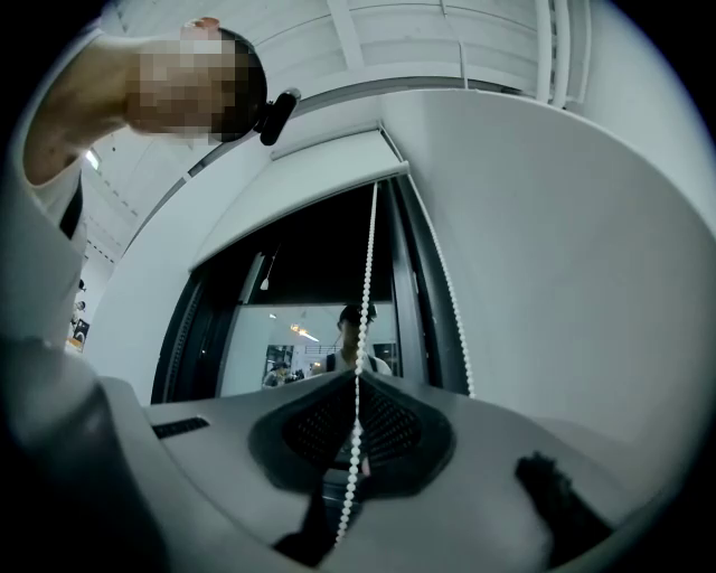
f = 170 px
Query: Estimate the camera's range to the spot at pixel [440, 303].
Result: It's 23.1 centimeters away.
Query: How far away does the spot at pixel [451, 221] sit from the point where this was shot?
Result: Roughly 19.8 centimeters.
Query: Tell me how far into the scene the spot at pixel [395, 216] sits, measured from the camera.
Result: Close to 39.6 centimeters.
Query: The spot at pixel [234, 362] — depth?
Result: Close to 54.4 centimeters.
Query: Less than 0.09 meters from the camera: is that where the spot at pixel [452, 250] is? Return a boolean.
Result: false
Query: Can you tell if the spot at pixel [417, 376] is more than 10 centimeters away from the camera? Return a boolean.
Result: true
